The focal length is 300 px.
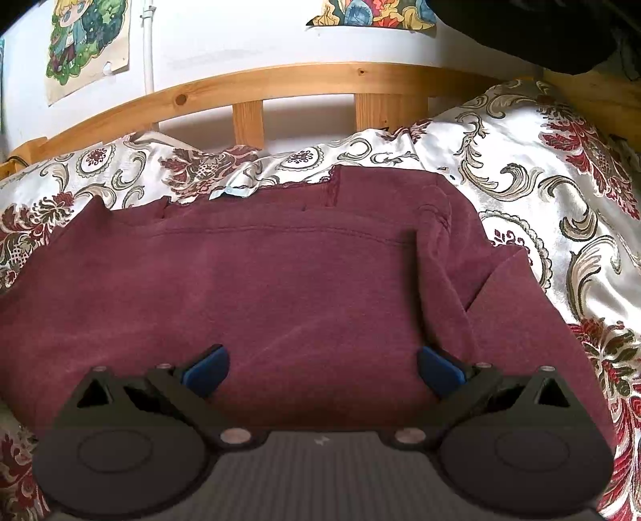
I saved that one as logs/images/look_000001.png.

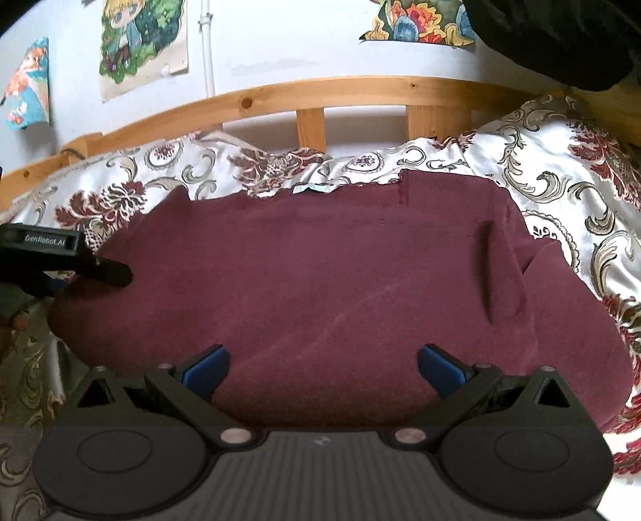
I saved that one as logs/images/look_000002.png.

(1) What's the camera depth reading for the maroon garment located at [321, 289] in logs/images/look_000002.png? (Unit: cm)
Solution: 21.1 centimetres or so.
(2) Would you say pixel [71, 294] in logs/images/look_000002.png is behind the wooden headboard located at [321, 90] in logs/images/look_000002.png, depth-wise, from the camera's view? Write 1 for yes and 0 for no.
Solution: 0
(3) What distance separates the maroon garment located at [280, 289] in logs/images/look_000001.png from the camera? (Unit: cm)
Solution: Maybe 17.7 centimetres.
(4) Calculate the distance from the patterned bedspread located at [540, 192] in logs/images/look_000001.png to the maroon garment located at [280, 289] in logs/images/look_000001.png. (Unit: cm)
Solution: Just about 23.7 centimetres.
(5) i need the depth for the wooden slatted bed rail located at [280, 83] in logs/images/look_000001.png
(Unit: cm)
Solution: Somewhere near 37.4 centimetres.
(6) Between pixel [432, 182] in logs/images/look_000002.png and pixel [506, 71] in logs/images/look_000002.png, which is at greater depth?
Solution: The farther one is pixel [506, 71] in logs/images/look_000002.png.
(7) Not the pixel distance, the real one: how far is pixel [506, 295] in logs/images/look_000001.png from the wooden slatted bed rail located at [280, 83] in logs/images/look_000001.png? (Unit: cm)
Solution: roughly 41.8 centimetres
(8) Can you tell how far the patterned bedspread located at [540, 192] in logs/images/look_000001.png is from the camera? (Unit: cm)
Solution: I'd say 20.4 centimetres.
